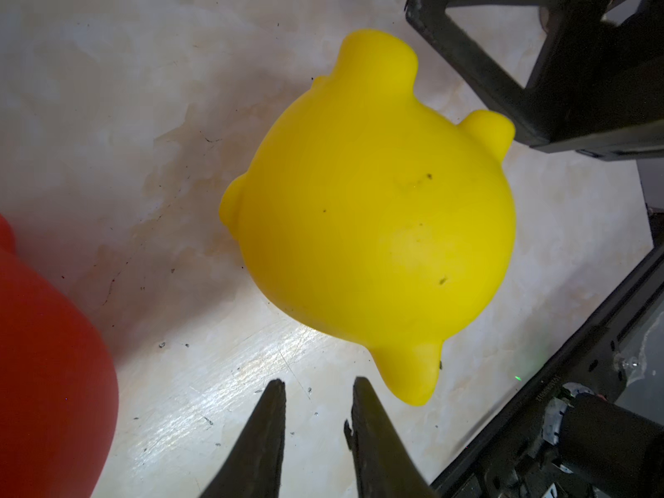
The red piggy bank at 0,366 lies at roughly 2.5 inches from the camera.
How much farther pixel 640,245 is than pixel 617,90 from the camera: 9.5 inches.
From the viewpoint of this photo, pixel 95,299 is 5.1 inches away.
Pixel 200,126 is at a depth of 5.7 inches.
The distance between the lens and pixel 137,175 is 5.2 inches.
The real-world distance between pixel 200,126 and pixel 137,175 is approximately 1.6 inches.
